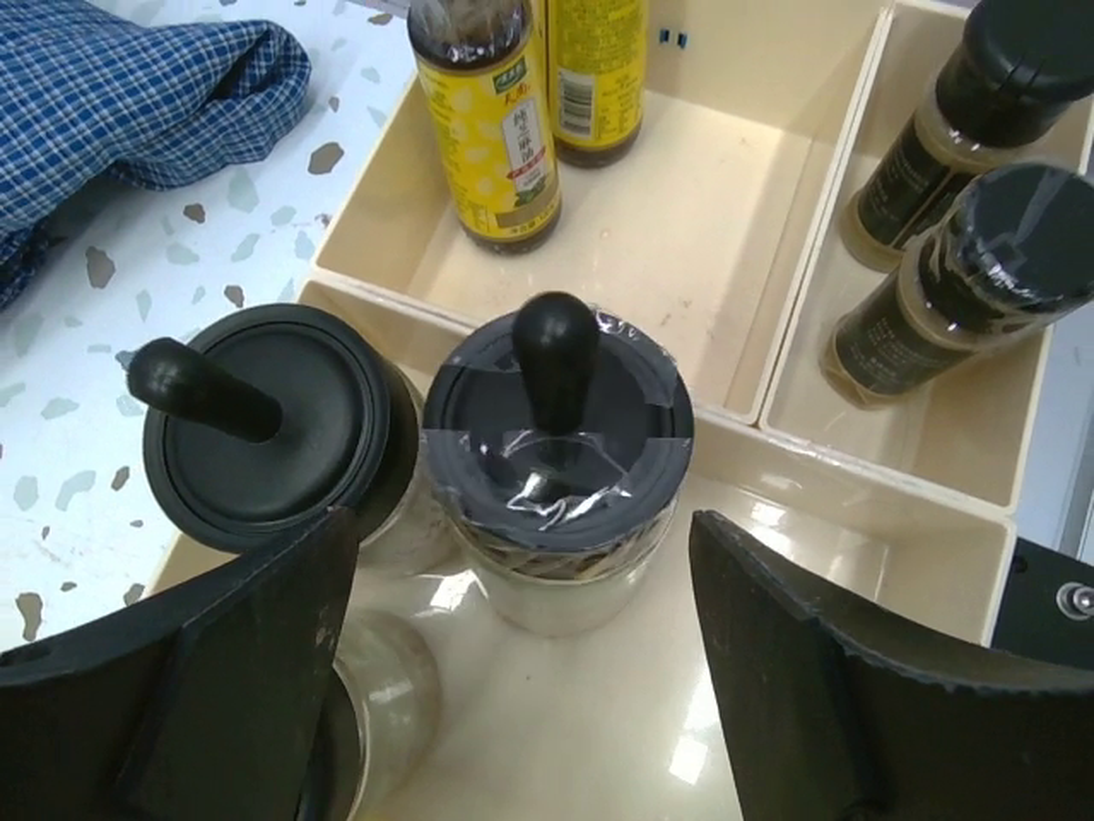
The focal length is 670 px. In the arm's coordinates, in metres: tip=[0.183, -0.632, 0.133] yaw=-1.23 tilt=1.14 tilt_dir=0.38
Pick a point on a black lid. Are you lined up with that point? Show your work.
Black lid: pixel (602, 394)
Where the gripper would land if lowered vertically: (521, 525)
Gap right in the image ≈ 0.018 m
Gap up in the image ≈ 0.021 m
Image right, in the arm's axes = (cos(yaw), sin(yaw)) = (cos(-1.23), sin(-1.23)) = (0.334, -0.942)
Image up, in the arm's axes = (-sin(yaw), cos(yaw)) = (0.942, 0.334)
Move = gap right * image right + gap up * image up = 0.018 * (0.334, -0.942) + 0.021 * (0.942, 0.334) = (0.026, -0.010) m
New position = tip + move = (0.183, -0.632) + (0.026, -0.010) = (0.209, -0.642) m
Distance to move = sqrt(0.026^2 + (-0.010)^2) = 0.028 m
Lined up (within 0.02 m)? 0.028 >= 0.02, so no
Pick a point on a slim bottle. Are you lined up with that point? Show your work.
Slim bottle: pixel (994, 274)
Where the gripper would land if lowered vertically: (521, 525)
Gap right in the image ≈ 0.115 m
Gap up in the image ≈ 0.061 m
Image right, in the arm's axes = (cos(yaw), sin(yaw)) = (cos(-1.23), sin(-1.23)) = (0.334, -0.942)
Image up, in the arm's axes = (-sin(yaw), cos(yaw)) = (0.942, 0.334)
Move = gap right * image right + gap up * image up = 0.115 * (0.334, -0.942) + 0.061 * (0.942, 0.334) = (0.096, -0.088) m
New position = tip + move = (0.183, -0.632) + (0.096, -0.088) = (0.279, -0.720) m
Distance to move = sqrt(0.096^2 + (-0.088)^2) = 0.130 m
Lined up (within 0.02 m)? 0.130 >= 0.02, so no
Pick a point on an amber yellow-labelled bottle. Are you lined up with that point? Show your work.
Amber yellow-labelled bottle: pixel (476, 50)
Where the gripper would land if lowered vertically: (521, 525)
Gap right in the image ≈ -0.016 m
Gap up in the image ≈ 0.135 m
Image right, in the arm's axes = (cos(yaw), sin(yaw)) = (cos(-1.23), sin(-1.23)) = (0.334, -0.942)
Image up, in the arm's axes = (-sin(yaw), cos(yaw)) = (0.942, 0.334)
Move = gap right * image right + gap up * image up = -0.016 * (0.334, -0.942) + 0.135 * (0.942, 0.334) = (0.122, 0.060) m
New position = tip + move = (0.183, -0.632) + (0.122, 0.060) = (0.305, -0.572) m
Distance to move = sqrt(0.122^2 + 0.060^2) = 0.136 m
Lined up (within 0.02 m)? 0.136 >= 0.02, so no
